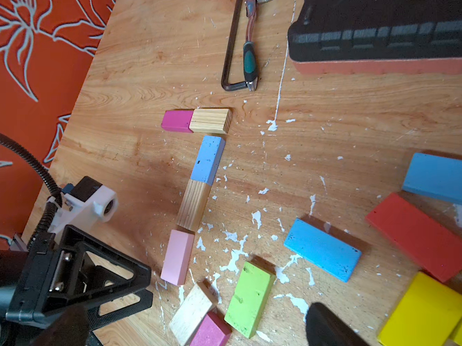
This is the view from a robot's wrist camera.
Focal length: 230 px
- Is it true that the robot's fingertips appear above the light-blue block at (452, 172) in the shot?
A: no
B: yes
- A
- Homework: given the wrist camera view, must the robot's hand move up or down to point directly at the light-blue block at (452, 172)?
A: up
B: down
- A
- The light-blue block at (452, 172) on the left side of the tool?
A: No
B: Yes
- A
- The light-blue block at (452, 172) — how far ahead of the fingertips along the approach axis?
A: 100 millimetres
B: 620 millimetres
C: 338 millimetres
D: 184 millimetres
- A
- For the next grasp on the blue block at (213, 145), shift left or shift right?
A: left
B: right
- B
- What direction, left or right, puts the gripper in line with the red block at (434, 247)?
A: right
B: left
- A
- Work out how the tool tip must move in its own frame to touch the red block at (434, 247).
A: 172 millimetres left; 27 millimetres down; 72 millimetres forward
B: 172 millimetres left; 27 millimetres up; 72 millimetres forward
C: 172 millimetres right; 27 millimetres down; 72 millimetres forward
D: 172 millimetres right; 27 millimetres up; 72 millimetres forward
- C
